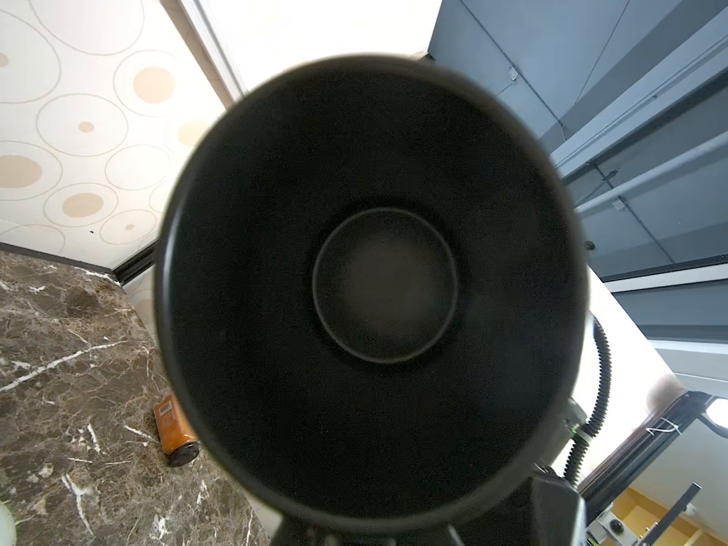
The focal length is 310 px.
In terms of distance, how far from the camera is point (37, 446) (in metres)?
0.34

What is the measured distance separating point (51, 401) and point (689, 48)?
8.586ft

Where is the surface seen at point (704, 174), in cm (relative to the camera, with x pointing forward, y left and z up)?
(210.4, -231.3, 62.8)

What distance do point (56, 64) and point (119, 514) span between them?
51.6cm

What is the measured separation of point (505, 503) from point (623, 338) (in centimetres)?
90.0

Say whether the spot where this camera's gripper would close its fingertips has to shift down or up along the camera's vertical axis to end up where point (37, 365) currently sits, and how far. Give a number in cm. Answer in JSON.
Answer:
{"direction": "down", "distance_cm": 6.1}

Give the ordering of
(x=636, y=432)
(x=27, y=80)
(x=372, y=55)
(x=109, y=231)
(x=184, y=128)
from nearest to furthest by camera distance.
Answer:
(x=372, y=55) → (x=27, y=80) → (x=184, y=128) → (x=109, y=231) → (x=636, y=432)

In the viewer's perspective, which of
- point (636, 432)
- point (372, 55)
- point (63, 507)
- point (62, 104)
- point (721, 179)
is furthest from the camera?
point (721, 179)

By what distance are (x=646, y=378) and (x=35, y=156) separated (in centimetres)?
125.1

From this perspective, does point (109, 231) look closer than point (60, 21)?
No

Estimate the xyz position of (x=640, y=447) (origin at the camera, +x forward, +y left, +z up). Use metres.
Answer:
(0.696, -0.626, -0.369)

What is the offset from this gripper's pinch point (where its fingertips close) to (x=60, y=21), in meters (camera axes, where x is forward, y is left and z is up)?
(0.239, 0.334, 0.312)

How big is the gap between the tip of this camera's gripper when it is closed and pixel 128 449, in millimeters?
516

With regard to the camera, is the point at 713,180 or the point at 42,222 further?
the point at 713,180

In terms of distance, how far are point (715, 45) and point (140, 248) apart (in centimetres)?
248.2

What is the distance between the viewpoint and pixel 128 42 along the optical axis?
1.268ft

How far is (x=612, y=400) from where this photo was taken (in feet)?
2.41

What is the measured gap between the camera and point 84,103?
16.17 inches

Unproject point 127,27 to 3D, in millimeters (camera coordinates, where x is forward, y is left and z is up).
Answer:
(374, 293, 285)

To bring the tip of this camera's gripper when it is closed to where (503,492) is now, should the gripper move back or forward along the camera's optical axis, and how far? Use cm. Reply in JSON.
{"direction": "back", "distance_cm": 3.9}

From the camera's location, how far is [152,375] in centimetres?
57.5

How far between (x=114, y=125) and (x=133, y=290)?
0.41 metres

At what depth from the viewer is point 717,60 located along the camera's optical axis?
148.5 centimetres

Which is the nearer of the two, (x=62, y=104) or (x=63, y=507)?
(x=63, y=507)

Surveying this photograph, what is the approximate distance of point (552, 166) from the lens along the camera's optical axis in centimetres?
6.3

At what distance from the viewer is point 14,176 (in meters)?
0.42

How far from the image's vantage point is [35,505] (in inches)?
11.91
